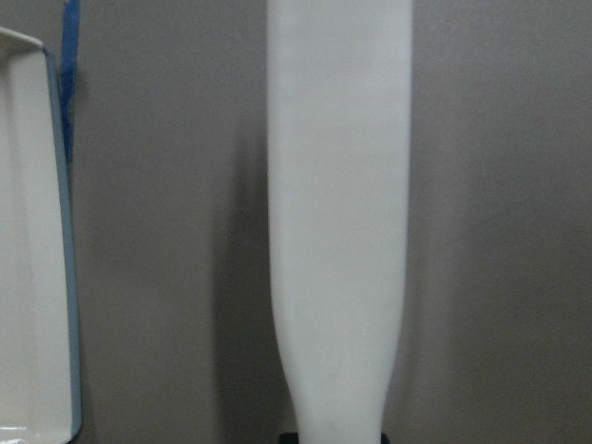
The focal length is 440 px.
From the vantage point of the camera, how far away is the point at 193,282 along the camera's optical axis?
0.840 ft

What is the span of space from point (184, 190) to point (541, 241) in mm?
206

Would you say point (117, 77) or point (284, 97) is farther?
point (117, 77)

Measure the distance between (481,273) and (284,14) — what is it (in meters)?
0.193

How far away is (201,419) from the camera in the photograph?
0.842 ft

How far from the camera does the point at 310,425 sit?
0.398 feet

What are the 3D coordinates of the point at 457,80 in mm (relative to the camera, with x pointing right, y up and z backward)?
(91, 80, -249)

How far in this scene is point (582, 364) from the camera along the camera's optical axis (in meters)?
0.250

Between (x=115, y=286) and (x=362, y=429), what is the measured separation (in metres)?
0.186

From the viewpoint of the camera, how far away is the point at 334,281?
0.391 feet

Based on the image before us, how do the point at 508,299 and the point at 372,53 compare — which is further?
the point at 508,299

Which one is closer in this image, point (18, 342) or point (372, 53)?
point (372, 53)

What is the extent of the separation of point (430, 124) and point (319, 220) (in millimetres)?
159

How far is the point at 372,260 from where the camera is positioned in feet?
0.392

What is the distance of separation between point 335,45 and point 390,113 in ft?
0.075

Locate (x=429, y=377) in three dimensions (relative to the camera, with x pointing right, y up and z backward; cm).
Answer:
(7.6, -8.9, -25.2)

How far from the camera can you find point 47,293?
0.258 m

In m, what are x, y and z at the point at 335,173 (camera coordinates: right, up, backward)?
(0.011, 0.013, -0.117)

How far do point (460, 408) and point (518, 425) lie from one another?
34 millimetres

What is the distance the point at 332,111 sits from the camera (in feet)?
0.380

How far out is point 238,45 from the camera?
0.253 meters
